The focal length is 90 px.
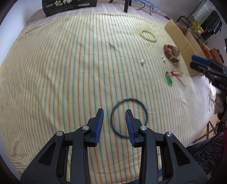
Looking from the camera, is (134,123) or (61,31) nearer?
(134,123)

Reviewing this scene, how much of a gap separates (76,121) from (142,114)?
115 millimetres

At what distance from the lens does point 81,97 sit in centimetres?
13.6

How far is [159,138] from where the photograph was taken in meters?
0.06

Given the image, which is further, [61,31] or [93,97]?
[61,31]

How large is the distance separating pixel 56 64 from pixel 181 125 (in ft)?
1.05

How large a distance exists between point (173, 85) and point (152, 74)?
7.3 centimetres

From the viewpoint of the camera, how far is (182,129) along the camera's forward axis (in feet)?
0.51

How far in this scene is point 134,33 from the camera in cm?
21.0

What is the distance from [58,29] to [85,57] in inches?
5.96

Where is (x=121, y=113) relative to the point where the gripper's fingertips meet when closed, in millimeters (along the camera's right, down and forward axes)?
(13, 5, 12)

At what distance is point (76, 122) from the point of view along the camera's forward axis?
123 millimetres

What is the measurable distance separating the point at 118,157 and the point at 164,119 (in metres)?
0.12

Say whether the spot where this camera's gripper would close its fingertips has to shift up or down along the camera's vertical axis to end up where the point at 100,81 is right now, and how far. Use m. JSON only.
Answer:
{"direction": "up", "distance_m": 0.049}

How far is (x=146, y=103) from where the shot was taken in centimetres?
15.6

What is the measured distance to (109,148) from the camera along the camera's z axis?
121 mm

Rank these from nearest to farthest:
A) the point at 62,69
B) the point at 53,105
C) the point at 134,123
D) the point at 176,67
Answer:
the point at 134,123 < the point at 53,105 < the point at 62,69 < the point at 176,67

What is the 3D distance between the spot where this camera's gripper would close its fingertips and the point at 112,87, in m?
0.04

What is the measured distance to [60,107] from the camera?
0.12 metres

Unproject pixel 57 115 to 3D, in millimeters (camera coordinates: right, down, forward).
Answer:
(-93, 44, 118)

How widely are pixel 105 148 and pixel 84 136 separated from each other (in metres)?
0.08

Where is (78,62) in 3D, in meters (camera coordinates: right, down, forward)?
(-0.066, -0.050, 0.151)

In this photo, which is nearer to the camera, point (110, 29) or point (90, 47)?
point (90, 47)

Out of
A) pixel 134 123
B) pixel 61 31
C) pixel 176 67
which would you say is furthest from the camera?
pixel 176 67

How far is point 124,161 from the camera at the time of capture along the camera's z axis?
11.7 centimetres

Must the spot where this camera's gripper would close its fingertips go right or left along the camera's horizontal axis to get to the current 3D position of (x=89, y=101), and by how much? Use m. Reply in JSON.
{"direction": "left", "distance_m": 0.039}

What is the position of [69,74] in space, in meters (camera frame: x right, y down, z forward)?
(-0.079, -0.027, 0.141)
